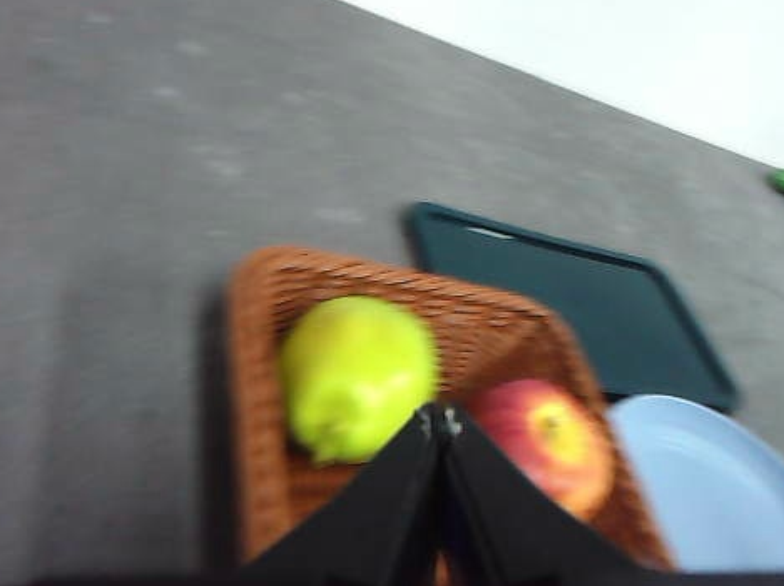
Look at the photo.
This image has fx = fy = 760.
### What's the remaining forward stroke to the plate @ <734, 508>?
Approximately 29.2 cm

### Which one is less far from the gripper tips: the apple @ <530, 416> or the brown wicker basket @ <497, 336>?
The apple

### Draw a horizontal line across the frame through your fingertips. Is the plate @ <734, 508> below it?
Yes

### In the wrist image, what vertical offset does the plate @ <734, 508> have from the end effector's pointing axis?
Down by 24.1 cm

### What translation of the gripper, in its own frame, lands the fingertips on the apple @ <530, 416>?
Right by 4.0 cm, then down by 10.4 cm, then forward by 17.7 cm

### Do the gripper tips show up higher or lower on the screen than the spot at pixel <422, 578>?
Higher

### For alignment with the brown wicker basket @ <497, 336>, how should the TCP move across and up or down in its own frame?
Right by 3.2 cm, then down by 11.0 cm

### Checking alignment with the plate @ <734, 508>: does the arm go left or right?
Right

